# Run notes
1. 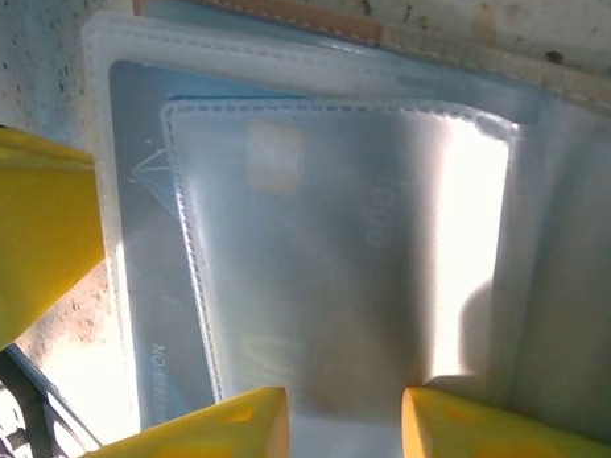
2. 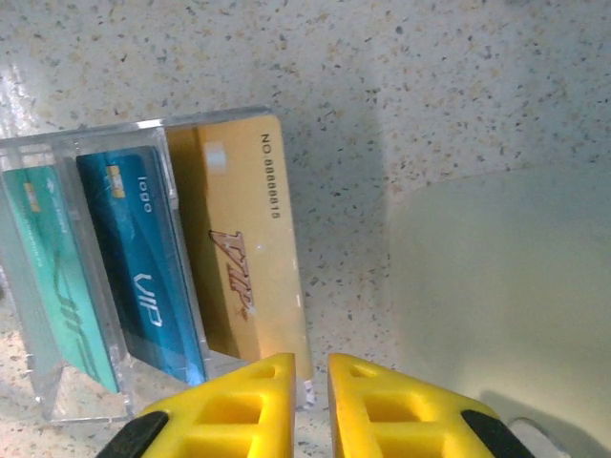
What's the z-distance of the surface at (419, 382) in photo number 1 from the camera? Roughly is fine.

9 cm

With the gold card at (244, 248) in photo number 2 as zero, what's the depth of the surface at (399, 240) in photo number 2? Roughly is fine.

6 cm

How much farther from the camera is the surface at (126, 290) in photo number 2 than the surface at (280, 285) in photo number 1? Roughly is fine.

5 cm

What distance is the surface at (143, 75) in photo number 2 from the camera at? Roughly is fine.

16 cm

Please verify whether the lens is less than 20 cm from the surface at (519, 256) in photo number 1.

yes

